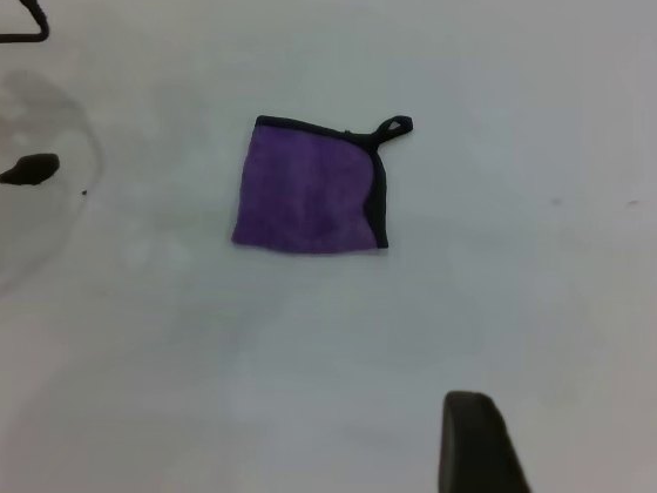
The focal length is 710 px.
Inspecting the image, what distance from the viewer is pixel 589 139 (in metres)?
0.600

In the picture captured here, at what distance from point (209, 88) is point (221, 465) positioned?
32.3cm

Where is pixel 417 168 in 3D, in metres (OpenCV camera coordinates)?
(0.072, -0.063, 0.582)

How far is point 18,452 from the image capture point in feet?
1.516

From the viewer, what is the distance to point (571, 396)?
19.28 inches

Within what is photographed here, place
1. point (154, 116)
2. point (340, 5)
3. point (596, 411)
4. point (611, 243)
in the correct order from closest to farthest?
point (596, 411)
point (611, 243)
point (154, 116)
point (340, 5)

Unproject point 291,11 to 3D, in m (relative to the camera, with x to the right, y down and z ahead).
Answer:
(-0.035, -0.220, 0.668)

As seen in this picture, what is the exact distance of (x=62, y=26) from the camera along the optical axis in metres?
0.652

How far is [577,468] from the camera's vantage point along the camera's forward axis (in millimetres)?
465

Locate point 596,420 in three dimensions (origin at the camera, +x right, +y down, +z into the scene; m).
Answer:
(0.177, 0.115, 0.482)

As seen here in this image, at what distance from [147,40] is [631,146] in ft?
1.404

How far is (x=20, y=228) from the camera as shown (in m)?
0.545

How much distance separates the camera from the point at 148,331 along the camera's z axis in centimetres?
50.6

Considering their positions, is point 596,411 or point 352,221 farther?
point 352,221

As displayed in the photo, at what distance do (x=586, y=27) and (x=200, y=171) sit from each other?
37.6 centimetres

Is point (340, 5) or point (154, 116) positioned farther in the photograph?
point (340, 5)

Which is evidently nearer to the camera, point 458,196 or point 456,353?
point 456,353

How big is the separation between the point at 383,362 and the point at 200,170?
0.707ft

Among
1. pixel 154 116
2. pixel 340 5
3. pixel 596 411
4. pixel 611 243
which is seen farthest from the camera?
pixel 340 5

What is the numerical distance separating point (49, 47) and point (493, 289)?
44.0cm

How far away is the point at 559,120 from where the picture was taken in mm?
609

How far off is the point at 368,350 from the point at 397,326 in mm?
27

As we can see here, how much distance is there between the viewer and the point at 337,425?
47.5cm
